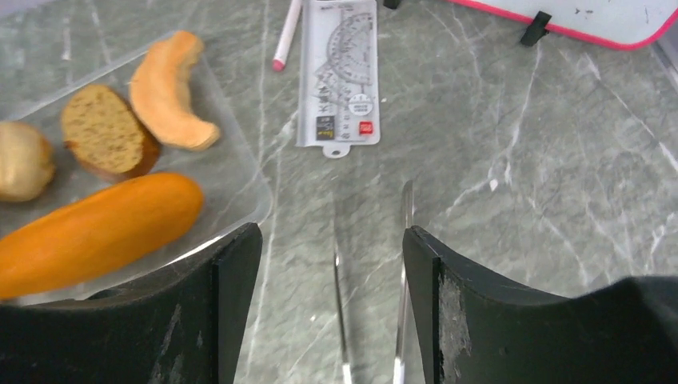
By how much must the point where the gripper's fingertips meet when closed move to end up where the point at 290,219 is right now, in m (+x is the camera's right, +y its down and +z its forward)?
(-0.046, 0.009, 0.178)

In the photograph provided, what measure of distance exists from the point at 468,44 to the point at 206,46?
28.8 centimetres

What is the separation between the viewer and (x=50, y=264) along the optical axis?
0.935 feet

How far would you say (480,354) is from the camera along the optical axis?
66 mm

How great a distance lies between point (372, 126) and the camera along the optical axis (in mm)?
340

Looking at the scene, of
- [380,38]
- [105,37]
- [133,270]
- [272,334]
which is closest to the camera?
[272,334]

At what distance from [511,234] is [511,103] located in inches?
5.10

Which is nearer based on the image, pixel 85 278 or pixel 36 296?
pixel 85 278

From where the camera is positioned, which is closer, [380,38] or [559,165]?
[559,165]

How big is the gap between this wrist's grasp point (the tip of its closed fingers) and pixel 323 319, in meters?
0.178

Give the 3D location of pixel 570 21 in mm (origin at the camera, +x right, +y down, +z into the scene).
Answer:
(215, -161, 327)

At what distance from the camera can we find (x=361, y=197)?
0.327 meters

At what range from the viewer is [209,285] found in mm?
97

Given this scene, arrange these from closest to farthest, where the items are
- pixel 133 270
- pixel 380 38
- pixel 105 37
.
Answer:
pixel 133 270 → pixel 380 38 → pixel 105 37

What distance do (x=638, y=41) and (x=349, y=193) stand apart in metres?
0.305

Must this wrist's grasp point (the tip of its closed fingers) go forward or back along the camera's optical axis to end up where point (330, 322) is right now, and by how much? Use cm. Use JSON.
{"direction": "forward", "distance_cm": 15.0}

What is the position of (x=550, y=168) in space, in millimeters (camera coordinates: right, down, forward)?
(189, -20, 317)

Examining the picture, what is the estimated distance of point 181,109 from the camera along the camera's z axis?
1.088 feet

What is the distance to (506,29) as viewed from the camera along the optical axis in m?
0.360

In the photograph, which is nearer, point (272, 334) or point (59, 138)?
point (272, 334)

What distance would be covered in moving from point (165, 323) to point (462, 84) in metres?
0.344

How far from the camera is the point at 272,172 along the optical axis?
342 mm

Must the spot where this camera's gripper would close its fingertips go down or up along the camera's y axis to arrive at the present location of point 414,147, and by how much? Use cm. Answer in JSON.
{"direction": "up", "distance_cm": 6.0}

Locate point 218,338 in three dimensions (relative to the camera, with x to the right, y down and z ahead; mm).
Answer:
(-38, 44, 103)

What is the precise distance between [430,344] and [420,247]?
0.029 meters

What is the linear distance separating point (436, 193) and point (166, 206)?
0.234 meters

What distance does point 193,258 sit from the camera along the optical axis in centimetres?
10.6
